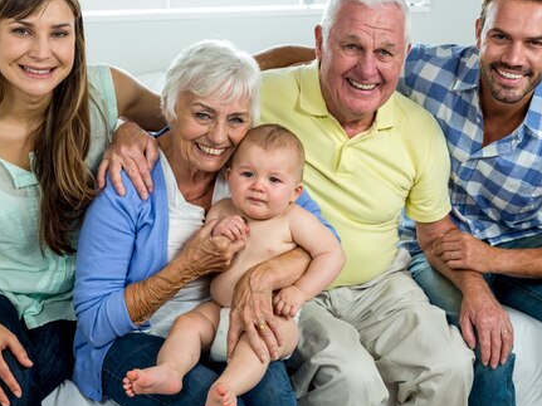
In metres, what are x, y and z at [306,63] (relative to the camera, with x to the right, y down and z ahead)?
(0.08, -0.33, 2.52)

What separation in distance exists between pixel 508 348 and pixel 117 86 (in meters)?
0.95

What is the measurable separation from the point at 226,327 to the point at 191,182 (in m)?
0.30

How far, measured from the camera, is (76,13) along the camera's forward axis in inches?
78.4

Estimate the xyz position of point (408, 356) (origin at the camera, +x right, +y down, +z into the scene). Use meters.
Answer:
(0.27, 0.30, 2.06)

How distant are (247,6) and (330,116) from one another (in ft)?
5.46

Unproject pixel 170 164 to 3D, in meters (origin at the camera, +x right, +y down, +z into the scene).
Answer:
(-0.19, -0.08, 2.06)

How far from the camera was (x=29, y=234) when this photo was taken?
2.04m

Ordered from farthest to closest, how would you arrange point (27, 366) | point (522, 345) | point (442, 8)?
point (442, 8) > point (522, 345) > point (27, 366)

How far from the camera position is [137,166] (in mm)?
1982

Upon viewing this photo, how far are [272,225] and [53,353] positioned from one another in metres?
0.47

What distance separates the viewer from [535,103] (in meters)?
2.28

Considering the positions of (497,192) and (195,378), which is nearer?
(195,378)

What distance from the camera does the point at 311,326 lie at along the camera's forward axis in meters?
2.08

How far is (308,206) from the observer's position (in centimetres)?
209

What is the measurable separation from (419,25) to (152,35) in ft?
3.36

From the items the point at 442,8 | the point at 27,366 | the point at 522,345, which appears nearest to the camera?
the point at 27,366

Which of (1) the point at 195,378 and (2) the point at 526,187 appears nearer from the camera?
(1) the point at 195,378

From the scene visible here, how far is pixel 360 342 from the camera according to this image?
82.7 inches

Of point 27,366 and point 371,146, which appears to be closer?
point 27,366

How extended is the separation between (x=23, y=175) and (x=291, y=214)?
505mm

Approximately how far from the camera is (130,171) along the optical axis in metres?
1.97

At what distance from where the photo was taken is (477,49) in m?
2.38
